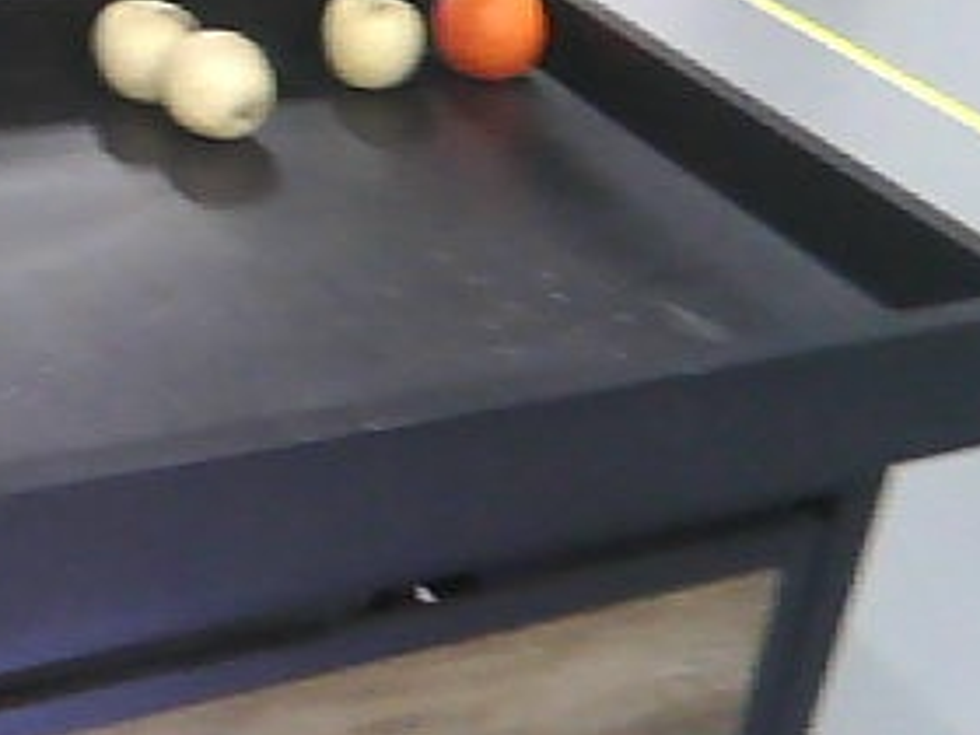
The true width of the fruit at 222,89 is 0.08 m.
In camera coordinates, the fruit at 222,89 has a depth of 1.27 m.
